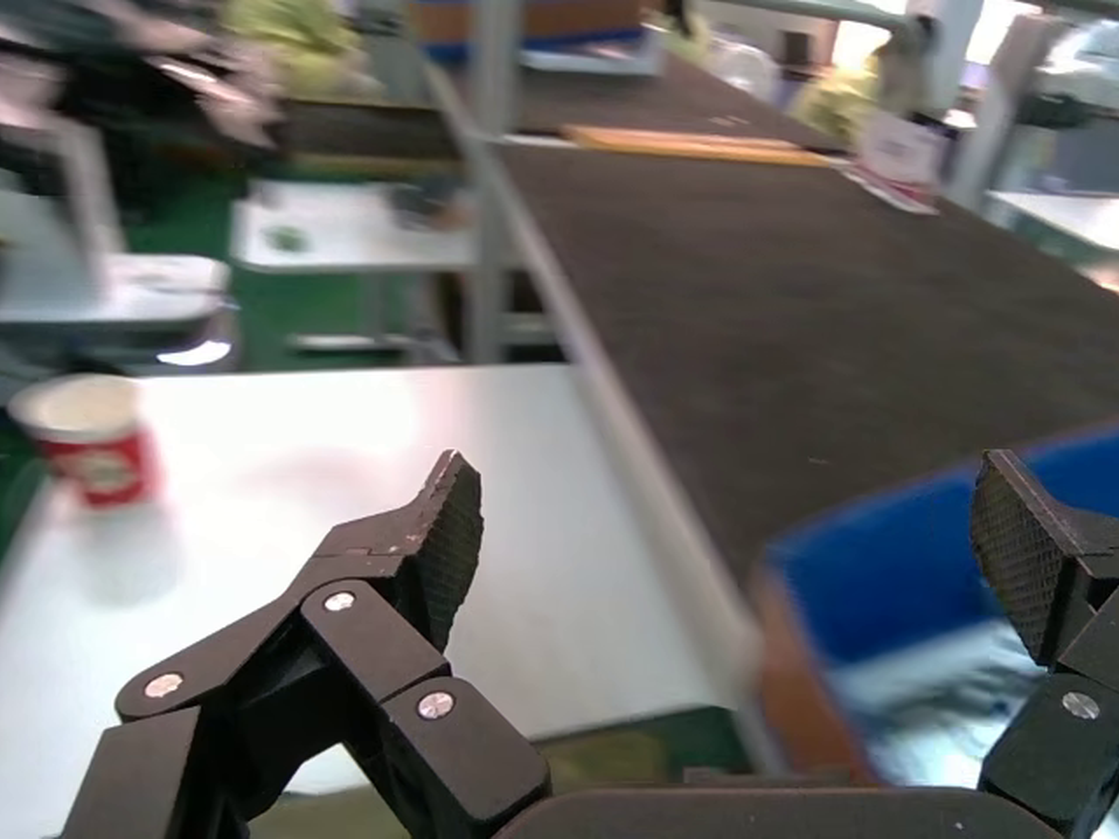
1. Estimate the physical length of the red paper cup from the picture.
About 4.5 in
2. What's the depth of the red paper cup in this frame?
About 25.2 in
